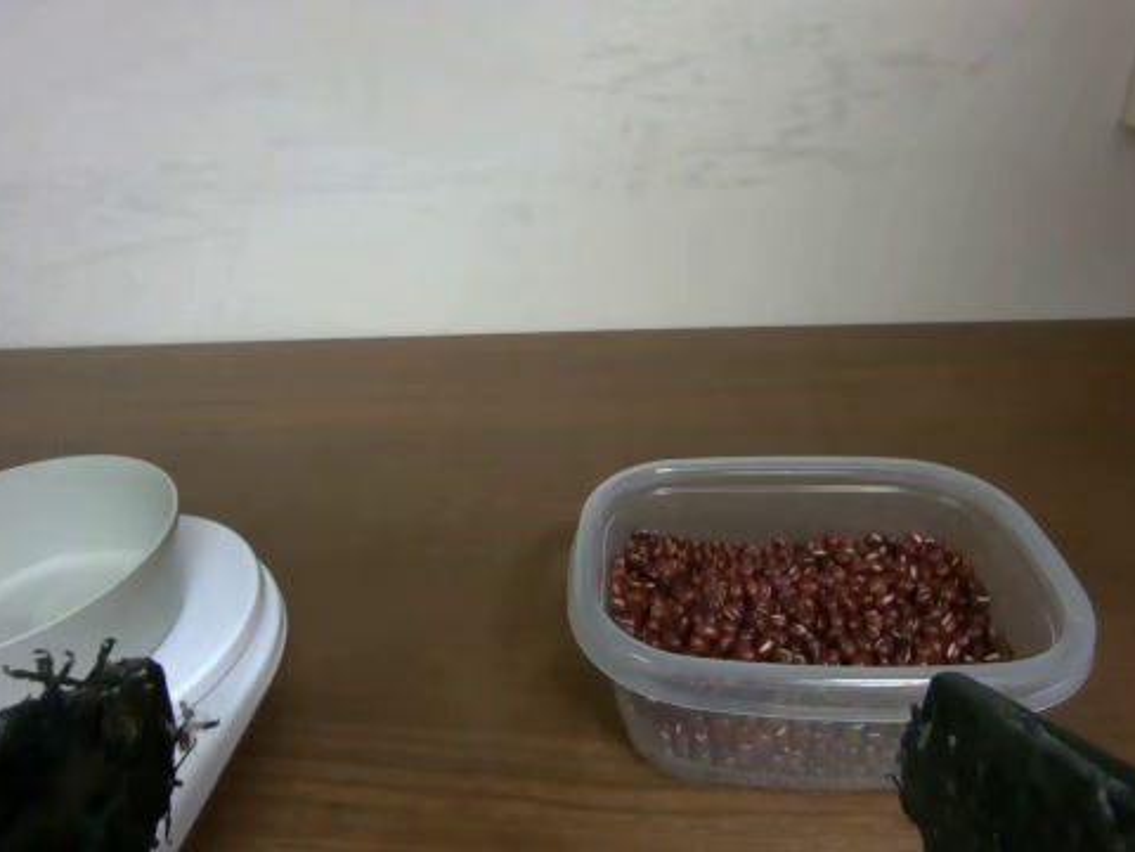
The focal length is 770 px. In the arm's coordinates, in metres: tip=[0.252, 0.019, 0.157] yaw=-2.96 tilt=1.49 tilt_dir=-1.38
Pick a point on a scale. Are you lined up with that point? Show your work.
Scale: at (218, 652)
Where the gripper would land, going straight down: below the picture
Error right in the picture ≈ -0.138 m
Error up in the picture ≈ 0.144 m
Picture right, in the arm's axes = (cos(yaw), sin(yaw)) = (cos(-2.96), sin(-2.96)) = (-0.984, -0.181)
Picture up, in the arm's axes = (-sin(yaw), cos(yaw)) = (0.181, -0.984)
Move = error right × picture right + error up × picture up = -0.138 × (-0.984, -0.181) + 0.144 × (0.181, -0.984) = (0.162, -0.117) m
New position = tip + move = (0.252, 0.019) + (0.162, -0.117) = (0.414, -0.098) m
Length of the move = √(0.162² + (-0.117)²) = 0.200 m
Lined up (within 0.02 m)? 0.200 ≥ 0.02, so no
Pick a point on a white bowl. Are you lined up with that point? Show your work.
White bowl: at (15, 569)
Where the gripper would land, going straight down: below the picture
Error right in the picture ≈ -0.239 m
Error up in the picture ≈ 0.183 m
Picture right, in the arm's axes = (cos(yaw), sin(yaw)) = (cos(-2.96), sin(-2.96)) = (-0.984, -0.181)
Picture up, in the arm's axes = (-sin(yaw), cos(yaw)) = (0.181, -0.984)
Move = error right × picture right + error up × picture up = -0.239 × (-0.984, -0.181) + 0.183 × (0.181, -0.984) = (0.268, -0.137) m
New position = tip + move = (0.252, 0.019) + (0.268, -0.137) = (0.520, -0.118) m
Length of the move = √(0.268² + (-0.137)²) = 0.301 m
Lined up (within 0.02 m)? 0.301 ≥ 0.02, so no
